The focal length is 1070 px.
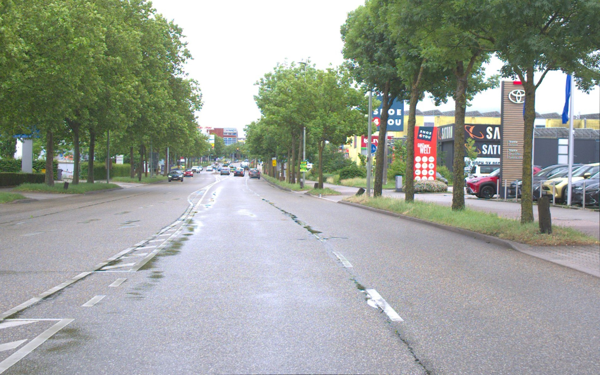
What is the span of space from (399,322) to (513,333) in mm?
1254

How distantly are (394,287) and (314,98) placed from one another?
54978 mm

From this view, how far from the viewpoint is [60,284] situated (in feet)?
45.1

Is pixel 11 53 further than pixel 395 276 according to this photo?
Yes

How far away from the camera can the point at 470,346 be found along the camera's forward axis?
9.23 meters

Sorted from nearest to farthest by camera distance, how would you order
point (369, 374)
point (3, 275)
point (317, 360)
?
point (369, 374), point (317, 360), point (3, 275)

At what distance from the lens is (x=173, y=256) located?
17.9 metres

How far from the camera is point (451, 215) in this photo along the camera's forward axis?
28171 mm

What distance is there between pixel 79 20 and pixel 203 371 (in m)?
42.9

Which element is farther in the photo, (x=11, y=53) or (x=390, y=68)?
(x=390, y=68)

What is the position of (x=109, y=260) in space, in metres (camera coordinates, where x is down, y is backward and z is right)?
(1.23, -17.18, -3.03)

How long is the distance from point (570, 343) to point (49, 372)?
445cm

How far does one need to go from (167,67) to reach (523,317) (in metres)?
67.2

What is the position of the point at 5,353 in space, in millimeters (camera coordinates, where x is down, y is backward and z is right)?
(1355, -8613, -2356)

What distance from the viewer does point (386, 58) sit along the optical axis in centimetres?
4378

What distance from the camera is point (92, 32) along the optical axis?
5089cm

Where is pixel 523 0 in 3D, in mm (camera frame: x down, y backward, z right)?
(-3294, -19380, 4086)

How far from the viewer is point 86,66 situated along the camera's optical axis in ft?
167

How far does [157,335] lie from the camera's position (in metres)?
9.73

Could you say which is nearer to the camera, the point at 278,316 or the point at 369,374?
the point at 369,374

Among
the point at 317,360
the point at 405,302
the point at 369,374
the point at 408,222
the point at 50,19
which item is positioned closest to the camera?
the point at 369,374

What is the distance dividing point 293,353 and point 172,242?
12430 millimetres

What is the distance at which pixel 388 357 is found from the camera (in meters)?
8.49
